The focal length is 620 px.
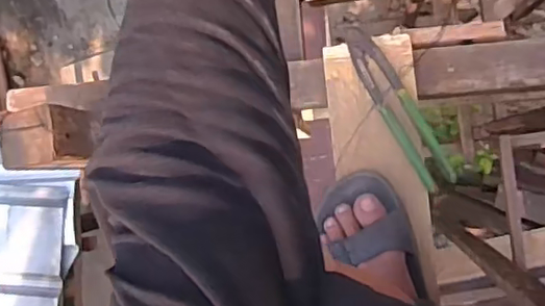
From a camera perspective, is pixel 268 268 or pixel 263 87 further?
pixel 263 87

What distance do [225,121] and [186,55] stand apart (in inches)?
1.37

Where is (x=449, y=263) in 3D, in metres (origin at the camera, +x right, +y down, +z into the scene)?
(0.663, 0.415, 2.324)

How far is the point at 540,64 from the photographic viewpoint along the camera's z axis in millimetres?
690

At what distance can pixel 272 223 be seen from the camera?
27.5cm

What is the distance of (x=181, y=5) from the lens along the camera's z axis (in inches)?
11.13

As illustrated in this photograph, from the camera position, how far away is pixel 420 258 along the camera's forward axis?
68.8cm

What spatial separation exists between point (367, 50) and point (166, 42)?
1.476 ft

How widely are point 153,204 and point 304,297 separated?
3.08 inches

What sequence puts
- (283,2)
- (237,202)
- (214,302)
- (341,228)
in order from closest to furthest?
(214,302) → (237,202) → (341,228) → (283,2)

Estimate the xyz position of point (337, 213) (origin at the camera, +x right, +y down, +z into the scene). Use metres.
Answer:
(0.071, 0.067, 0.686)

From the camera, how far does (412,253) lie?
0.670 metres

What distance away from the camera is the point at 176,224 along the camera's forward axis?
0.844 ft

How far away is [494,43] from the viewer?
0.695m

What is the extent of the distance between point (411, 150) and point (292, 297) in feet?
1.498

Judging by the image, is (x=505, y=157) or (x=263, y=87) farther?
(x=505, y=157)

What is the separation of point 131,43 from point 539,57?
54.8cm

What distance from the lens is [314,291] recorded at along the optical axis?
28.3cm

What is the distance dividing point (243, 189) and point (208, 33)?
0.073 meters

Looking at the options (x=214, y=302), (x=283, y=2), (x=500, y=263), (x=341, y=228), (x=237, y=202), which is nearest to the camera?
(x=214, y=302)

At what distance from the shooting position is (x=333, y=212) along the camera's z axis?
690 mm

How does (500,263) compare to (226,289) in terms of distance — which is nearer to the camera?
(226,289)

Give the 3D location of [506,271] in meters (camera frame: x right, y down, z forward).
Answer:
(0.604, 0.305, 1.600)
